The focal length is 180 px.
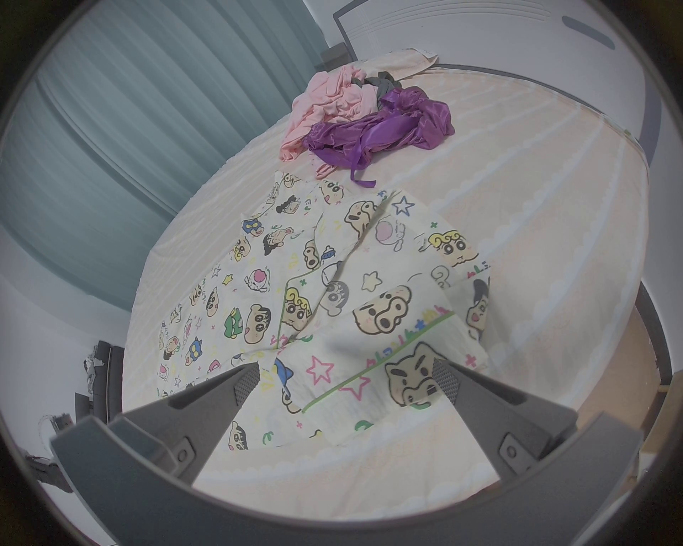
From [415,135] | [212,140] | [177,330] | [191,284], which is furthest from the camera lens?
[212,140]

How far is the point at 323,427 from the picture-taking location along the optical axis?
0.122 m

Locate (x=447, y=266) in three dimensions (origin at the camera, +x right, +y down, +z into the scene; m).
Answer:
(0.097, -0.006, 0.155)

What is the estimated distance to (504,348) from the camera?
0.111 meters

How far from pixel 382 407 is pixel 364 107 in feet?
1.887

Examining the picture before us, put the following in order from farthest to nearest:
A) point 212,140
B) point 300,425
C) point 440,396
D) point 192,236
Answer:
point 212,140
point 192,236
point 300,425
point 440,396

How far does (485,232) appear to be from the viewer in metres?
0.157

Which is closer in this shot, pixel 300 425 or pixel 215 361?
pixel 300 425

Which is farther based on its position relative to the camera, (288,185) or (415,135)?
(288,185)

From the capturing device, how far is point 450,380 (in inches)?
2.83

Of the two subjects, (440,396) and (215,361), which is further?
(215,361)

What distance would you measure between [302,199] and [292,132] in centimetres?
25.9

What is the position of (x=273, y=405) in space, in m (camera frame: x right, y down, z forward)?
(-0.070, 0.136, 0.158)

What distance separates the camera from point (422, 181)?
220 millimetres

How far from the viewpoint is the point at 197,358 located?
0.244 m

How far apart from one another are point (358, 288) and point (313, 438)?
0.151 meters

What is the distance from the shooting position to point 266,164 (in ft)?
1.619

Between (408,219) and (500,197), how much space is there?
0.389 ft

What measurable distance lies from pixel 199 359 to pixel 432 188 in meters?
0.435

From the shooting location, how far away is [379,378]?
125 mm

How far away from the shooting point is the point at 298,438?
5.29 inches

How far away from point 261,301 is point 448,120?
1.270 ft

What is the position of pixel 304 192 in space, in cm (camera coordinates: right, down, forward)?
(-6.2, -13.7, 29.4)
